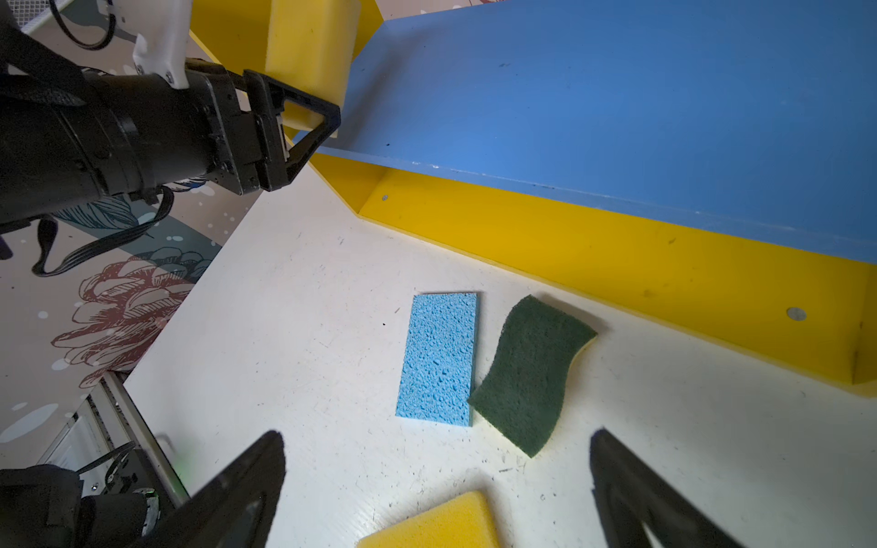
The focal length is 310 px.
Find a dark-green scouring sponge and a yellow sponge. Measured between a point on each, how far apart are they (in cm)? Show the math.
Dark-green scouring sponge: pixel (519, 394), depth ~ 25.7 cm
Yellow sponge: pixel (458, 524), depth ~ 23.1 cm
Offset across the image ~ 9.7 cm
Depth offset = 25.7 - 23.1 = 2.6 cm
Straight-line distance = sqrt(offset across the image**2 + depth offset**2) = sqrt(9.7**2 + 2.6**2) = 10.0 cm
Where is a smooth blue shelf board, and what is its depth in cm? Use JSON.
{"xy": [689, 113], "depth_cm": 17.6}
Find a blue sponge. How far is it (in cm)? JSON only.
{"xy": [440, 347], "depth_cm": 31.3}
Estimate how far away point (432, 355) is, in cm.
31.2
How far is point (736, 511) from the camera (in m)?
0.199
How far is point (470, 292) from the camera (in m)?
0.343
